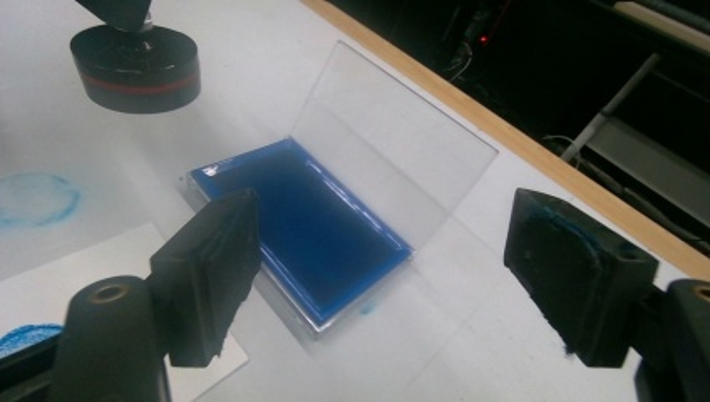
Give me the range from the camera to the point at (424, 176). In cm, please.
The camera is 24.1 centimetres from the point at (424, 176).

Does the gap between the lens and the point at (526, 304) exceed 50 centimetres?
no

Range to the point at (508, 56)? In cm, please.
Its depth is about 164.8 centimetres.

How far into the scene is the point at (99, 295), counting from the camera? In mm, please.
Somewhere near 60 millimetres.

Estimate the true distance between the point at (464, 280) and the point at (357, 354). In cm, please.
Around 9.8 centimetres.

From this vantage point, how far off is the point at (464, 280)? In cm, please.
Approximately 25.4 centimetres.

